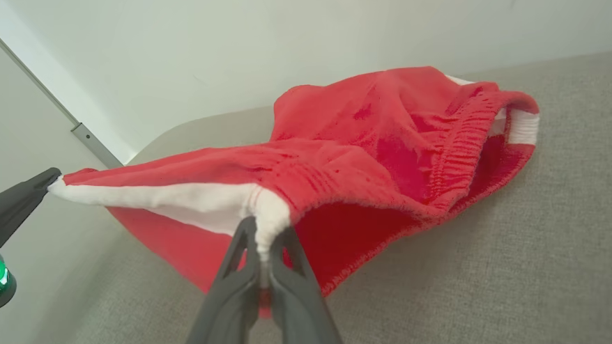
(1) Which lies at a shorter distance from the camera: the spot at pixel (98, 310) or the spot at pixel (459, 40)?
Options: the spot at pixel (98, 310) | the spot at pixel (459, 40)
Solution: the spot at pixel (98, 310)
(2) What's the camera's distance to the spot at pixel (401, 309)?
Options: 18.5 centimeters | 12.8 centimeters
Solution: 18.5 centimeters
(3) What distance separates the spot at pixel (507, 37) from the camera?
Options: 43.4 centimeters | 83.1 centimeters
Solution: 43.4 centimeters
